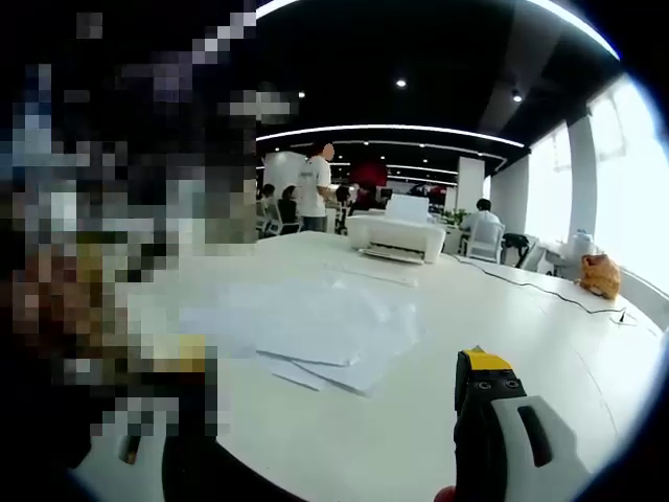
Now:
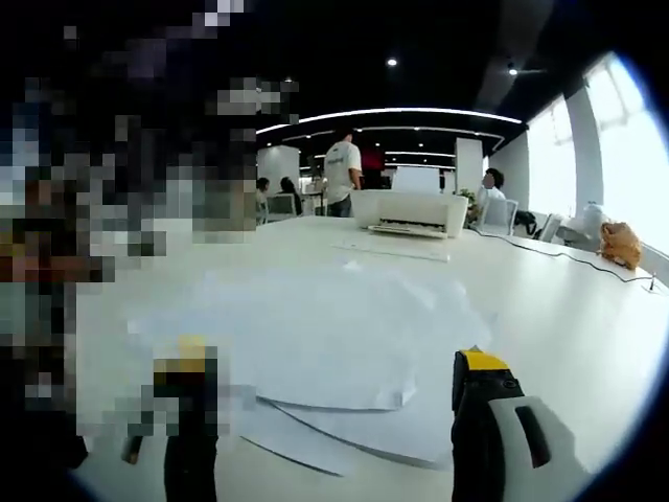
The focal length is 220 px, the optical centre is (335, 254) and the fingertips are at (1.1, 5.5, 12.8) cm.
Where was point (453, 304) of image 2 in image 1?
[400, 321]
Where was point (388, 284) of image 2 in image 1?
[360, 301]
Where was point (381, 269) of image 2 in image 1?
[358, 289]
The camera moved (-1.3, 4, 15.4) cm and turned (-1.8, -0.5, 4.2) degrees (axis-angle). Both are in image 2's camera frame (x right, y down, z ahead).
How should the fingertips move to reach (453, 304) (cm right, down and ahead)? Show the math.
Same point in image 1: (400, 321)
Lens distortion: too large to triangulate
Depth by eye: about 24.8 cm
Right of the camera: about 15.1 cm
Down from the camera: about 6.5 cm
From the fingertips = (right, down, depth) - fingertips = (15.1, 6.5, 24.8) - (1.1, 5.5, 12.8) = (14.0, 1.0, 12.0) cm
If I closed now, would that point be between the fingertips? no
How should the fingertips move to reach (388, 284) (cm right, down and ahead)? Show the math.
Same point in image 1: (360, 301)
Lens distortion: small
Without the rotation = (360, 301) rotated by (1.8, 0.5, -4.2) degrees = (365, 292)
Shift in x = 365 - 388 = -23 px
Pixels from centre = 365 - 335 = 30 px
Depth = (focal length * move right - pixels from centre * move ahead) / shift = (220 * (-1.3) - 30 * 15.4) / (-23) = (-286 - 462) / (-23) = -748 / (-23) = 32.5 cm
Right of the camera: about 8.0 cm
Down from the camera: about 4.7 cm
From the fingertips = (right, down, depth) - fingertips = (8.0, 4.7, 32.5) - (1.1, 5.5, 12.8) = (6.9, -0.8, 19.7) cm
If I closed now, would that point be between the fingertips? no
